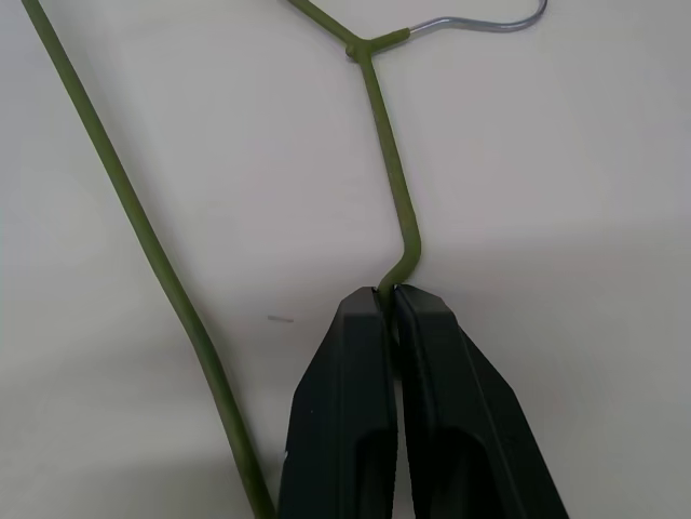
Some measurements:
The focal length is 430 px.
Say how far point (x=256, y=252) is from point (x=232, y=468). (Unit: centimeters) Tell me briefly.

In the real scene, point (x=256, y=252) and point (x=232, y=468) are separated by 4.8 cm, point to point.

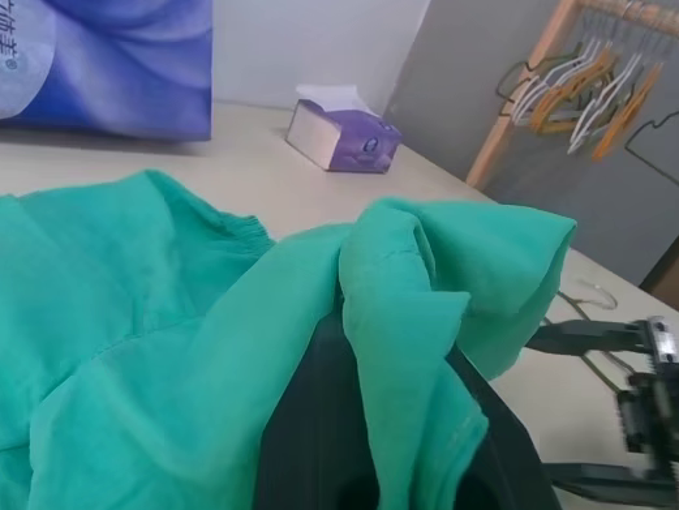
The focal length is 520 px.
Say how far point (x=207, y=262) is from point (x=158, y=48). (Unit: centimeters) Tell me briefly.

In the real scene, point (x=207, y=262) and point (x=158, y=48) are separated by 27.4 cm, point to point.

